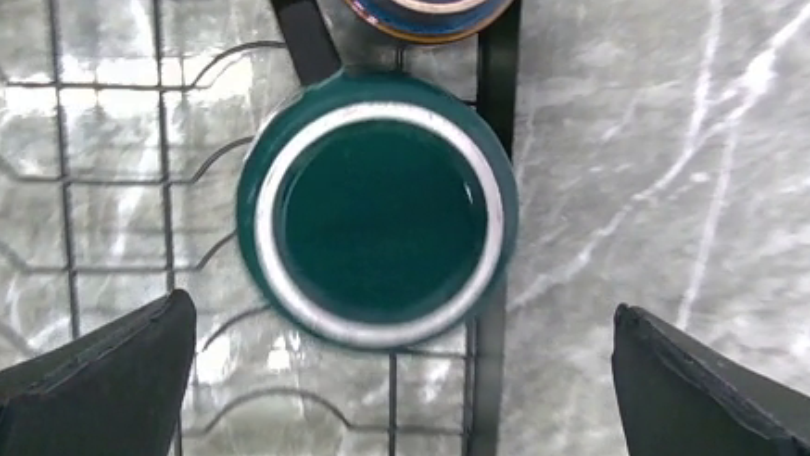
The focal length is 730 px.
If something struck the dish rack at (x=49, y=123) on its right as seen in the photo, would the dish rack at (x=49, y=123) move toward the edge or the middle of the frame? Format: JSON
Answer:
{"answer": "the edge"}
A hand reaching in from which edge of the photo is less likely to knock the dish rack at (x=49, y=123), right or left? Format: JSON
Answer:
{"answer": "right"}
